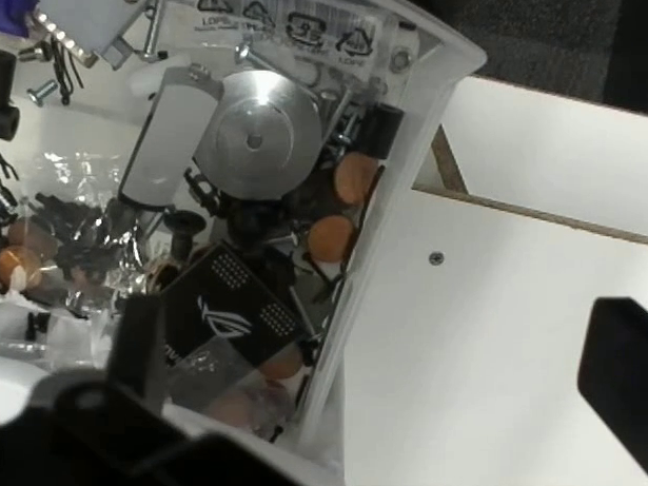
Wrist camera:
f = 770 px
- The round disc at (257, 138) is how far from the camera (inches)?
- 10.1 inches
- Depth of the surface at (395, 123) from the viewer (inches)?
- 10.3 inches
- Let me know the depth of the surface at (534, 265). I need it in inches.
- 16.3 inches
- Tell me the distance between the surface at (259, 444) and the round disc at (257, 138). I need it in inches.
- 3.9 inches
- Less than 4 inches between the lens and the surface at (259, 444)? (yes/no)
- No
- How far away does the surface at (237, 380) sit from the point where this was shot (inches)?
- 11.2 inches
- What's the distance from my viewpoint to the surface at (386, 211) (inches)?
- 10.4 inches
